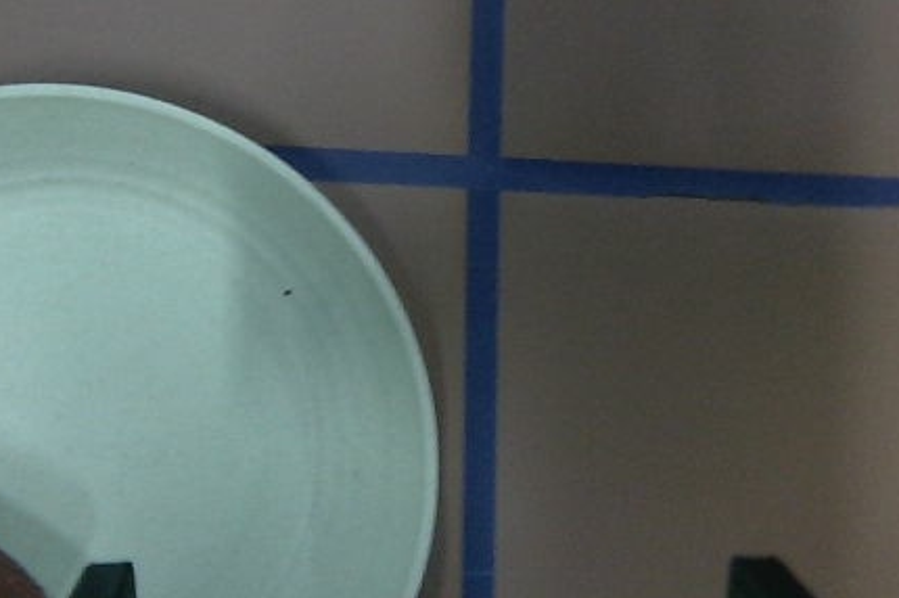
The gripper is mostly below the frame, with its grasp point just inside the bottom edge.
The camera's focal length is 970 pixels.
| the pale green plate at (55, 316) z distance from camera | 273 mm |
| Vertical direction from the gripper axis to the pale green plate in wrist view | Up |
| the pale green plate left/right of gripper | Left |
